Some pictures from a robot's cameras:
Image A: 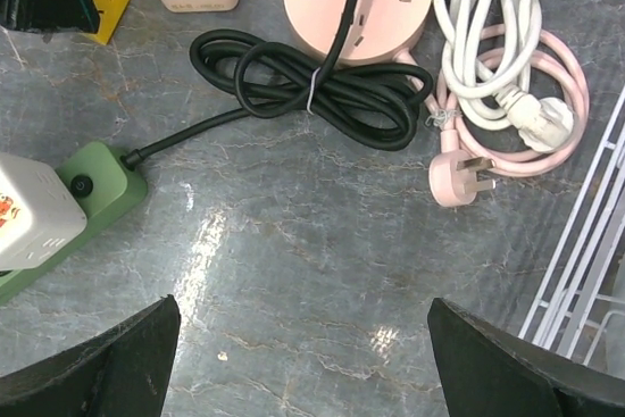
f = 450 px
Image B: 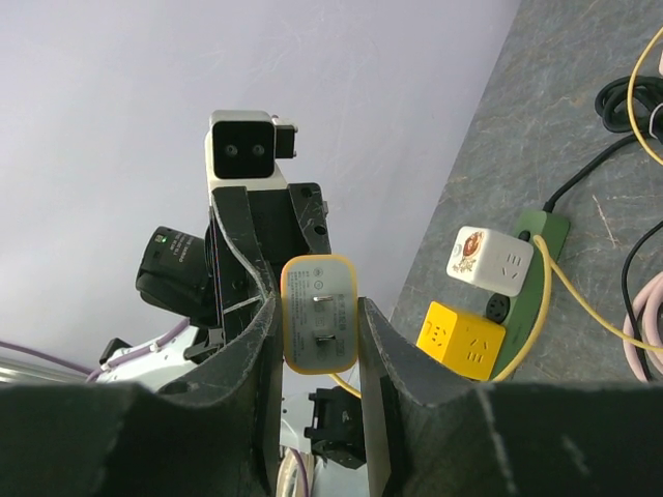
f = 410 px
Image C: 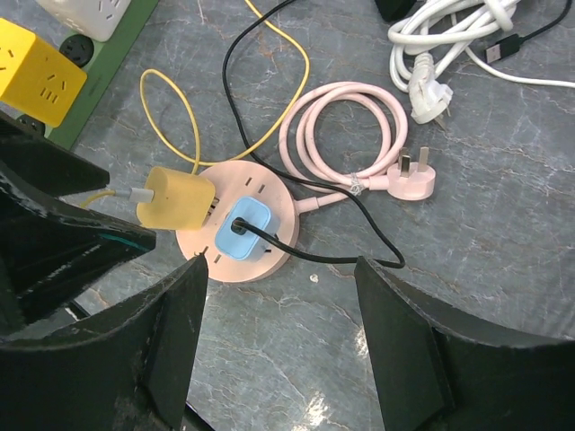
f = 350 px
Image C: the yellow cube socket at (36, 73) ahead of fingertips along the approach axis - 19.1 centimetres
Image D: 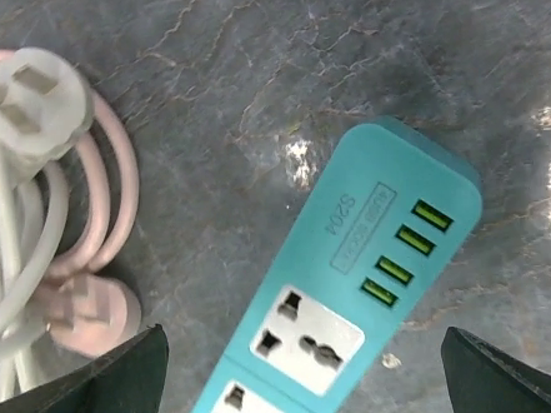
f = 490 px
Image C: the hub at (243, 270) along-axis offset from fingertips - 6.6 centimetres
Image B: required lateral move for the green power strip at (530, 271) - Right
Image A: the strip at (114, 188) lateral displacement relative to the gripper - Left by 13.3 centimetres
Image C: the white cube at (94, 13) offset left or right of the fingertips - Left by 16.3 centimetres
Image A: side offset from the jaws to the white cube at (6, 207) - Left by 17.0 centimetres
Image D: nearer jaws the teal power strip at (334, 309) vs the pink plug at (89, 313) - The teal power strip
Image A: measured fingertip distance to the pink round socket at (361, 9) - 23.3 centimetres
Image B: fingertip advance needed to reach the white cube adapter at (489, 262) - 16.2 centimetres
